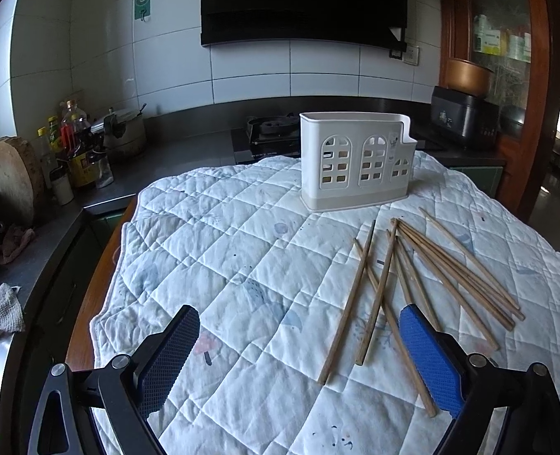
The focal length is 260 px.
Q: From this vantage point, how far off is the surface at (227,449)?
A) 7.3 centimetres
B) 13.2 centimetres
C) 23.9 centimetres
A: B) 13.2 centimetres
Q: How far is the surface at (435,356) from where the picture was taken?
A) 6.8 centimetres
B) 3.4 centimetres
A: A) 6.8 centimetres
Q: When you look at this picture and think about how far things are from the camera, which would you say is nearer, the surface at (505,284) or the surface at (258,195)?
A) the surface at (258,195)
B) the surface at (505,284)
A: B) the surface at (505,284)
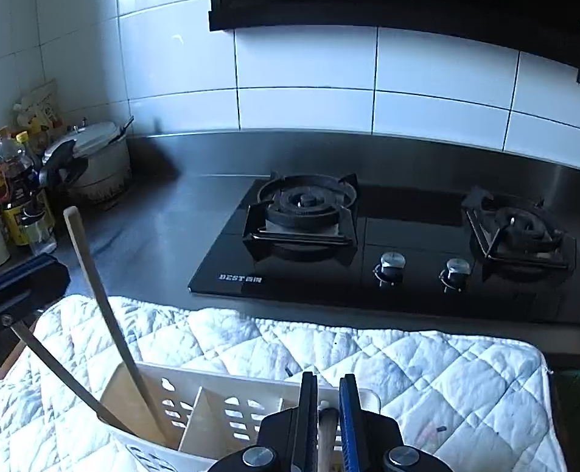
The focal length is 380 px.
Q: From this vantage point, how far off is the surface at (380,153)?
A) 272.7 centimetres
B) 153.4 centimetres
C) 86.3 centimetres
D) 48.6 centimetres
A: C) 86.3 centimetres
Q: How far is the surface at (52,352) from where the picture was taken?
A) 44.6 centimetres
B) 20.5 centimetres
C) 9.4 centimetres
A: A) 44.6 centimetres
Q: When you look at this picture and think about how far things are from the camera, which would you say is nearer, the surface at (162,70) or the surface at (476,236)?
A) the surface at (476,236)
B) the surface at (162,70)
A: A) the surface at (476,236)
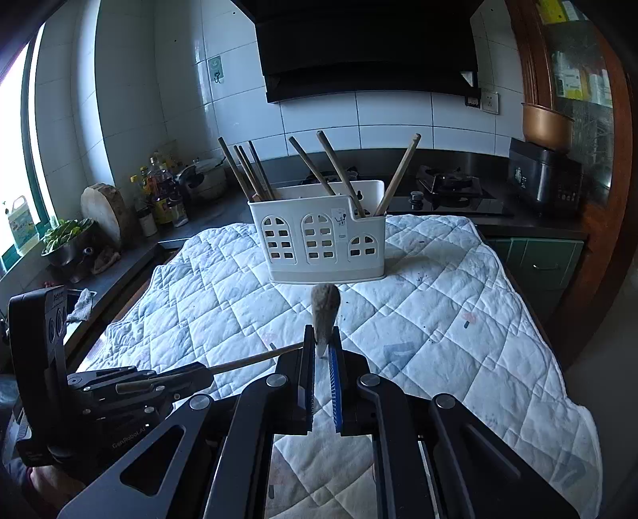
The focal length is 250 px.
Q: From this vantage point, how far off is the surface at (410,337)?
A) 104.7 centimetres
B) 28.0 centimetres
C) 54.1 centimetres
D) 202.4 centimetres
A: B) 28.0 centimetres
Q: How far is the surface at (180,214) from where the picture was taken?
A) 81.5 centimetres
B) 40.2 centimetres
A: A) 81.5 centimetres
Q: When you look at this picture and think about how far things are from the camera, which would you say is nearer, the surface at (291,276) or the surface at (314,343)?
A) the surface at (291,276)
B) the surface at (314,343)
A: B) the surface at (314,343)
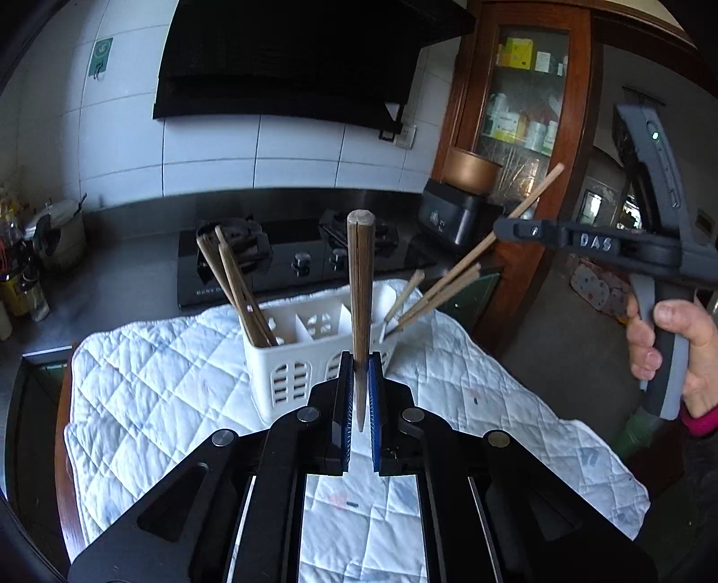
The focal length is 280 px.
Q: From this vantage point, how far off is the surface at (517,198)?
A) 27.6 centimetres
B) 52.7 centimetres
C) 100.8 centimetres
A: C) 100.8 centimetres
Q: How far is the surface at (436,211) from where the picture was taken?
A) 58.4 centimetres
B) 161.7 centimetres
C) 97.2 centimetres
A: C) 97.2 centimetres
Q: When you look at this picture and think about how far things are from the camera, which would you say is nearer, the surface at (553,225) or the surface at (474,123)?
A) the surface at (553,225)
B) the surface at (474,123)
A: A) the surface at (553,225)
